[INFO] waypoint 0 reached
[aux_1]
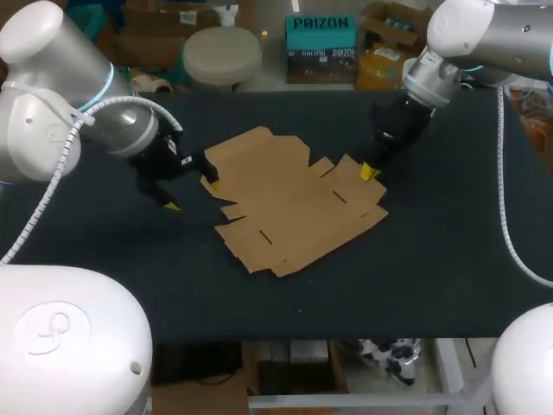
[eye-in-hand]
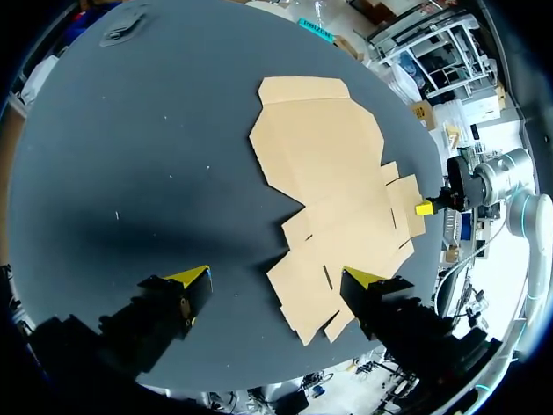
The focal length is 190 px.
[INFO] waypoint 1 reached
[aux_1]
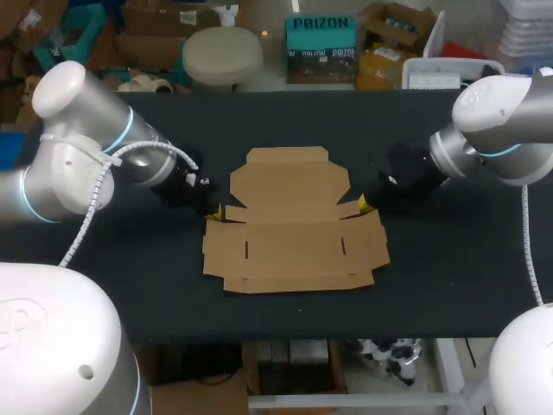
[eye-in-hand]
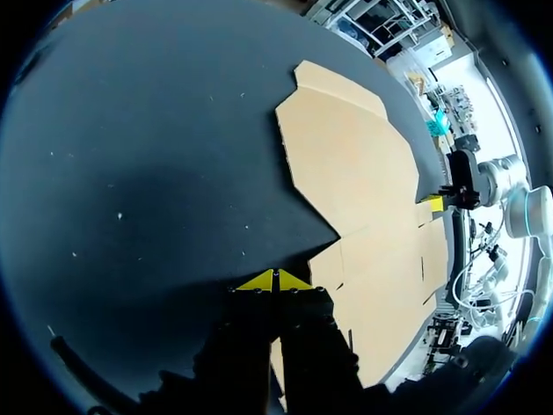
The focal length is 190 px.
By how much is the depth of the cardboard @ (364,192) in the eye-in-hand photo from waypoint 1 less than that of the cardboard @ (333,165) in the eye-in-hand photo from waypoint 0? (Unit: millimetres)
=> 89 mm
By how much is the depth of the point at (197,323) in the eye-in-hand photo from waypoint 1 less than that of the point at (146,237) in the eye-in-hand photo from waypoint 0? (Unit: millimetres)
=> 72 mm
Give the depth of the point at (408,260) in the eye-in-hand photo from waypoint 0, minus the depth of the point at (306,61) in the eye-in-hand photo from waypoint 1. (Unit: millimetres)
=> 188 mm
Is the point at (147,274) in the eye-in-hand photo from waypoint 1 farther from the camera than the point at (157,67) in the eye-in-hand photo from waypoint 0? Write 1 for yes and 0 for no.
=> 0
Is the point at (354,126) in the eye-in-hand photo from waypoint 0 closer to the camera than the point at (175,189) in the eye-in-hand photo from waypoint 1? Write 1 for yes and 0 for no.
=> 0
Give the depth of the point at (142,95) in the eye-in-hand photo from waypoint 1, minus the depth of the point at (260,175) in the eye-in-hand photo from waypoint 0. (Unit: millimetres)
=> -122 mm
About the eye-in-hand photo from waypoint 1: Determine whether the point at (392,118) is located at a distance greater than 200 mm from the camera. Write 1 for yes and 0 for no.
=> 1
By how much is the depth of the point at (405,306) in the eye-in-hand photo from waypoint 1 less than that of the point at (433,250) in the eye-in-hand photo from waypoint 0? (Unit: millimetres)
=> 256 mm
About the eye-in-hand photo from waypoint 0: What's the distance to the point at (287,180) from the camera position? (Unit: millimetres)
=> 215 mm
